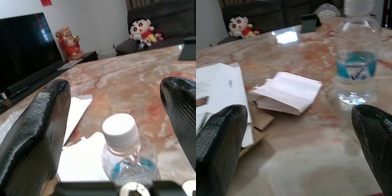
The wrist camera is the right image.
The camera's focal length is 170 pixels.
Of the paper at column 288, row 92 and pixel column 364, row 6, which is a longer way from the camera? The paper at column 288, row 92
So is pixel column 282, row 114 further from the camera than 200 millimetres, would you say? Yes
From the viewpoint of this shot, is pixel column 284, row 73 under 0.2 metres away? No
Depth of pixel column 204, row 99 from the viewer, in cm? 24.2 centimetres
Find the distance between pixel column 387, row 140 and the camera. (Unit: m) 0.069 metres
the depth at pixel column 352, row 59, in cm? 20.9 centimetres
